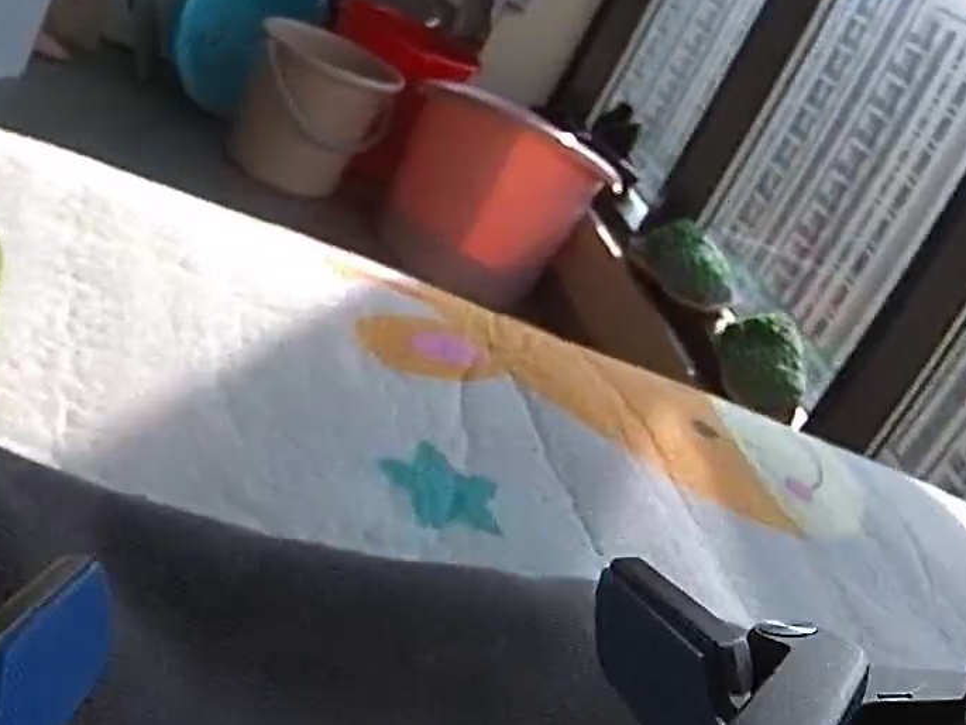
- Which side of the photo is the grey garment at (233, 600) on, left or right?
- Left
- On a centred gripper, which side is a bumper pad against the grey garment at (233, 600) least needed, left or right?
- Right
